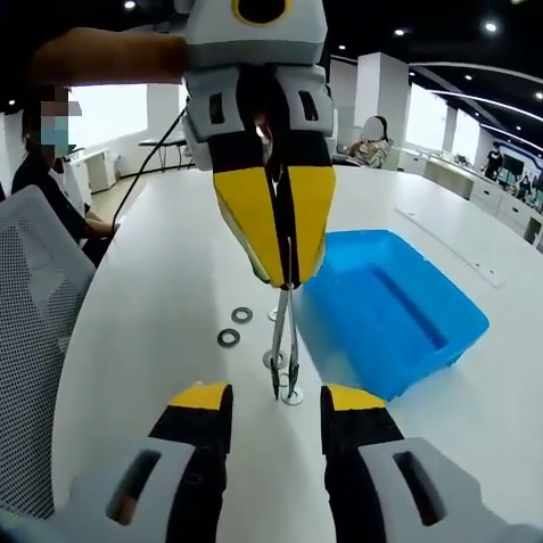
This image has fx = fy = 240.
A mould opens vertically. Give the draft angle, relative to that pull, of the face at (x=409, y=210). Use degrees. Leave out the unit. 90
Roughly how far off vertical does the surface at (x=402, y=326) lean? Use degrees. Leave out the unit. 90
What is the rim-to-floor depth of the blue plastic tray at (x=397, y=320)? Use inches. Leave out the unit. 2
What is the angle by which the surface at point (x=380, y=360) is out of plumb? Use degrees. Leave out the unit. 2
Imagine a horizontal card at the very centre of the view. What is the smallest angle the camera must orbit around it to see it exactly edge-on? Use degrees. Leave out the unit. 36
